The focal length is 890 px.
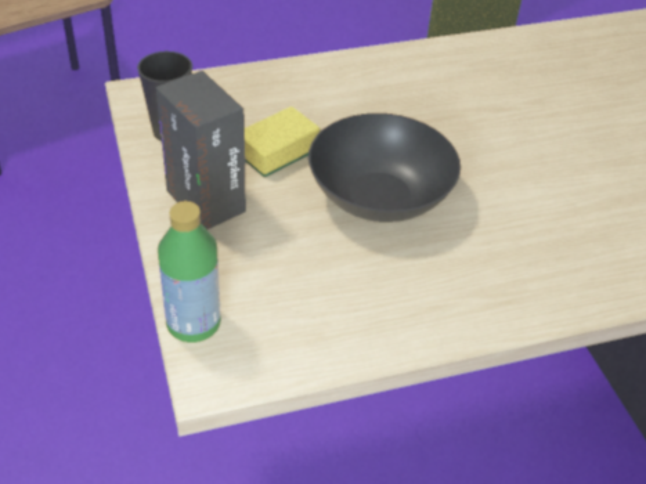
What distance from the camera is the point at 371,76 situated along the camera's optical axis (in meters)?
1.33

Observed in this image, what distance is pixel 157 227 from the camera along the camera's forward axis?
108.8 cm

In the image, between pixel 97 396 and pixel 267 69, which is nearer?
pixel 267 69

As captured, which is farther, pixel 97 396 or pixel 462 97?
pixel 97 396

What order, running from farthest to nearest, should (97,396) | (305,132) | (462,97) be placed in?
(97,396) > (462,97) > (305,132)

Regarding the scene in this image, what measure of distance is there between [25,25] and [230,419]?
5.264 ft

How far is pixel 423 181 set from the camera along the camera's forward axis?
1153 millimetres

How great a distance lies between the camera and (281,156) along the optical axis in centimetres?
115.7

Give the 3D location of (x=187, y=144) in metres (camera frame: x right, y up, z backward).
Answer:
(-0.156, 0.112, -1.010)

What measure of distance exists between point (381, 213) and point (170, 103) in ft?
0.90

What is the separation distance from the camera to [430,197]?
112.6 centimetres

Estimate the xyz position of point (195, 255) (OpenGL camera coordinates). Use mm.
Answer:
(-127, -13, -881)

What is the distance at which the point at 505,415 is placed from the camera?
198.4cm

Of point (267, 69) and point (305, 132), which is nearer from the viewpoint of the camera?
point (305, 132)

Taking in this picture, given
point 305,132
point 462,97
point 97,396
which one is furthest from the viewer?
point 97,396

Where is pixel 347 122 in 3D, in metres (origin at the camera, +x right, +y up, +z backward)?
(0.033, 0.158, -1.163)

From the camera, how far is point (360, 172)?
1.17 metres

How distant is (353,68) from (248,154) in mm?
277

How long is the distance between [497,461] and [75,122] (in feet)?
5.13

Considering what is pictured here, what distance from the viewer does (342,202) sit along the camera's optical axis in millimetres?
1053

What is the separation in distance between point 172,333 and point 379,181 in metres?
0.36

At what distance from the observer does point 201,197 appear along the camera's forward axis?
104.4 cm

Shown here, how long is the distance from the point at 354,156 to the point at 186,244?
36.8 cm
